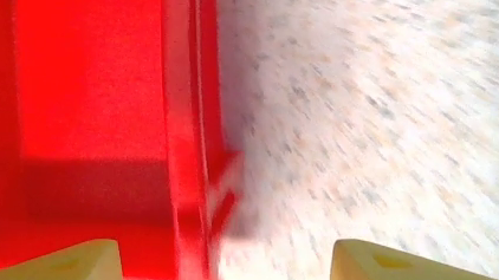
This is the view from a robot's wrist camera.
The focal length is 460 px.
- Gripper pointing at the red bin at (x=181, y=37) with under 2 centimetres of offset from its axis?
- Nope.
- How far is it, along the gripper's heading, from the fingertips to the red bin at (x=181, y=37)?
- Estimated 4.9 centimetres.
